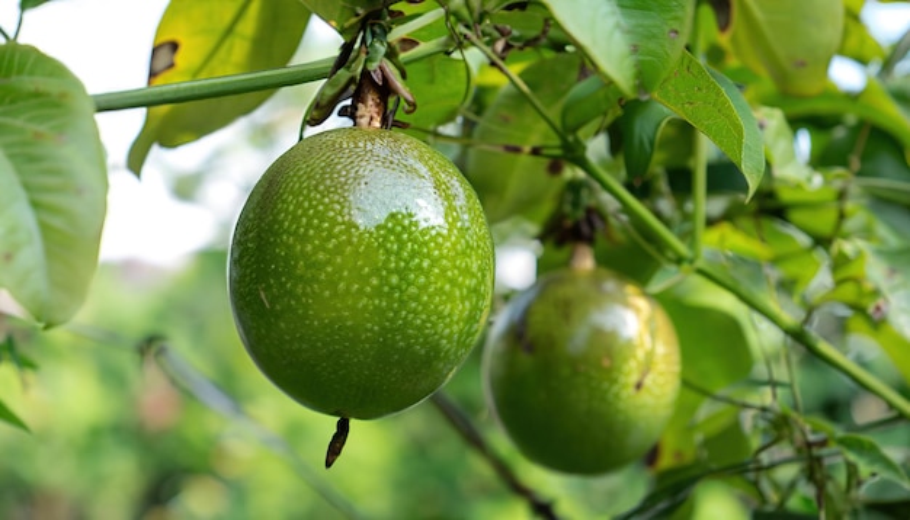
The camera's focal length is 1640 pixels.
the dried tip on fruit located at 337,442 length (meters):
0.013
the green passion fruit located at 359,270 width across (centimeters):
6.6
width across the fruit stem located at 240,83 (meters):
0.004
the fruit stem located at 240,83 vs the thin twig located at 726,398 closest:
fruit stem
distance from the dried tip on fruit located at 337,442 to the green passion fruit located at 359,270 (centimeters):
4.3
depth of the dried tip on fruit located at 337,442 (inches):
15.2
